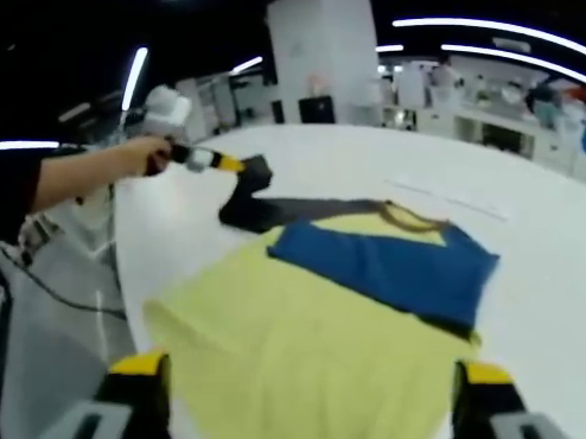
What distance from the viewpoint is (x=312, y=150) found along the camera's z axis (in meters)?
0.882

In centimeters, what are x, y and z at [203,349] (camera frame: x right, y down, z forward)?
(-10.1, 14.1, 23.6)

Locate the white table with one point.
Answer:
(558,269)

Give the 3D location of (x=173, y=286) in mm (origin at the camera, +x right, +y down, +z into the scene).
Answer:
(-183, 98, 340)

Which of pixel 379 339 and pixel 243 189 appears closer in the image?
pixel 379 339

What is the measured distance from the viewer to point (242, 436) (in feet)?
0.485

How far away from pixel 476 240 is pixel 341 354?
0.923 ft

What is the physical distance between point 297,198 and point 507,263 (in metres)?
0.416

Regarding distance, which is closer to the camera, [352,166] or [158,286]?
[158,286]

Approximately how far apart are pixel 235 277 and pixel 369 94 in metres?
2.538

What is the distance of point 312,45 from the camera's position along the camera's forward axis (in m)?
2.181

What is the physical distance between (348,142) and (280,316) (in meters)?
0.799

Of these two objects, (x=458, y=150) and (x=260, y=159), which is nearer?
(x=260, y=159)

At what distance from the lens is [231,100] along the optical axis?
15.877ft

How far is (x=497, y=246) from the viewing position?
29.1 cm

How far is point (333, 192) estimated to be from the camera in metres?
0.528

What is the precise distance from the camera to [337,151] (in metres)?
0.821

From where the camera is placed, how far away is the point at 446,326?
20.6 centimetres
